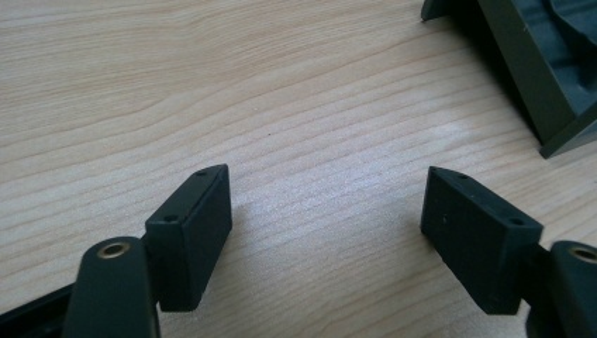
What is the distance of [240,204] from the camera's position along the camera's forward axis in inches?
4.40

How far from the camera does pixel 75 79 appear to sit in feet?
0.458

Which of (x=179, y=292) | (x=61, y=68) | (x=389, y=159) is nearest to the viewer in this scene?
(x=179, y=292)

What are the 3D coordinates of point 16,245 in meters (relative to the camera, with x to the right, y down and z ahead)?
(-0.096, 0.026, 0.103)

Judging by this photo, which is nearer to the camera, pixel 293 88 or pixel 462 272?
pixel 462 272

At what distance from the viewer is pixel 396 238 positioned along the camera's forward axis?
0.106 metres

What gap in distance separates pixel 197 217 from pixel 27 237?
0.263ft

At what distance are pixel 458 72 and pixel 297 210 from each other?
0.340 feet

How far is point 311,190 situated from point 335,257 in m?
0.026

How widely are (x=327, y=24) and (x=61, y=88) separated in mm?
131

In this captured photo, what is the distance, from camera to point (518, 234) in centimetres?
6.1

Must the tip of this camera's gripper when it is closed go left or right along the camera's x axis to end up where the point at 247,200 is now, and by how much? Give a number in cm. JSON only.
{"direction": "left", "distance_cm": 2.9}

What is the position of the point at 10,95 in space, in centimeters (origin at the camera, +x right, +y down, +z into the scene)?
(-12.7, -3.3, 13.4)

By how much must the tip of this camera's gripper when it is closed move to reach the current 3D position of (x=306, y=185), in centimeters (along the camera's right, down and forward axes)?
(-0.7, -0.1, 0.2)

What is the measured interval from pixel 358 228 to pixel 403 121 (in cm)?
5.3

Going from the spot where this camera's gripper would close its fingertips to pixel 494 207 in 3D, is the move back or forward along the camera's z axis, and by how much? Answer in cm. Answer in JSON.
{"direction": "back", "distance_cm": 4.6}

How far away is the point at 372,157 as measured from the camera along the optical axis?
4.81 inches

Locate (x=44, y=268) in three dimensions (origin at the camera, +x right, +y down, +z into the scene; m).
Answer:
(-0.083, 0.032, 0.099)

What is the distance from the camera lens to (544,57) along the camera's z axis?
112mm

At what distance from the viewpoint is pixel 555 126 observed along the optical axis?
117mm

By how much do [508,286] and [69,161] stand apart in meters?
0.148

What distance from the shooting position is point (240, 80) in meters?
0.141

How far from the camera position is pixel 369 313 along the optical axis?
0.311 feet

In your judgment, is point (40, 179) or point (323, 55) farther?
point (323, 55)

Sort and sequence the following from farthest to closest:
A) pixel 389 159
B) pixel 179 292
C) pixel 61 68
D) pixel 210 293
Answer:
pixel 61 68 > pixel 389 159 > pixel 210 293 > pixel 179 292

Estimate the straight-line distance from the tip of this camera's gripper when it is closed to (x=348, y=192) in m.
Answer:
0.009

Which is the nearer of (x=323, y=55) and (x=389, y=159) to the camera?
(x=389, y=159)
